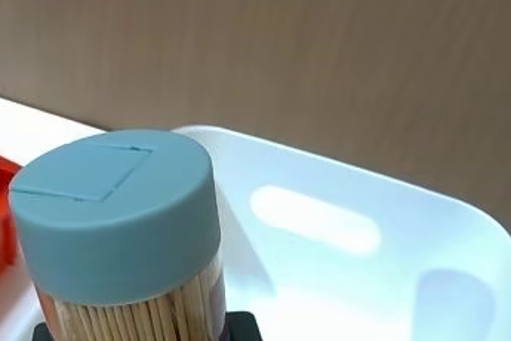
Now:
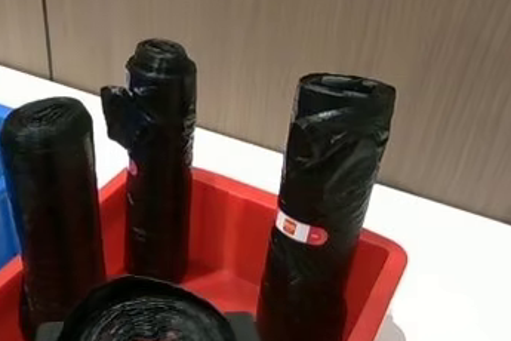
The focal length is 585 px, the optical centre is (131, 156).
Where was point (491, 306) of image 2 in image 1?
hidden
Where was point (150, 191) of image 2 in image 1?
out of view
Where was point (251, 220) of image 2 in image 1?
out of view
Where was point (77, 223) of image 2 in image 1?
out of view
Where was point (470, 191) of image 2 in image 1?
[152, 126]
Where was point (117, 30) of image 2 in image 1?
out of view
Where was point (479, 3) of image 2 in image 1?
out of view
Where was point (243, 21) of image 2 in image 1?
out of view
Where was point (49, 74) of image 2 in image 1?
out of view
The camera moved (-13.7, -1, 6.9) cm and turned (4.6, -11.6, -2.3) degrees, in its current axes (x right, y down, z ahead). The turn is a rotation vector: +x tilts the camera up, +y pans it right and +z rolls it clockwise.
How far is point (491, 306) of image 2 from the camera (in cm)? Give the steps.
Same point in image 1: hidden, so can't triangulate
Depth ≈ 37.8 cm
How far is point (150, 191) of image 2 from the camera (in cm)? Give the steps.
Same point in image 1: out of view, so can't triangulate
Depth ≈ 34.7 cm
